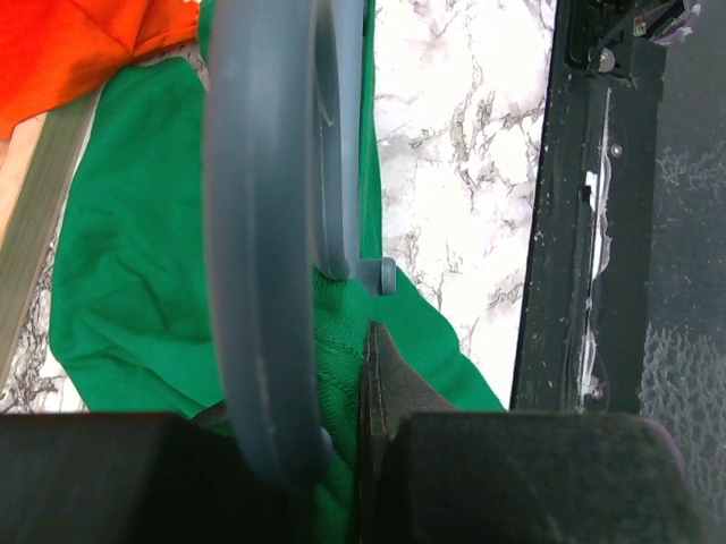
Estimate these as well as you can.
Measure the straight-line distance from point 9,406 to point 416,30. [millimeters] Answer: 469 mm
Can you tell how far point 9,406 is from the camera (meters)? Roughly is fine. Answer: 0.32 m
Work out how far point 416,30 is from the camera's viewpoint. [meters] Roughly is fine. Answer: 0.43 m
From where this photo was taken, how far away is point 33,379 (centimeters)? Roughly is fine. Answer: 33 cm
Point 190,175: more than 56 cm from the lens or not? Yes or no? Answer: no
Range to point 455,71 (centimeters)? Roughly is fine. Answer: 43 cm
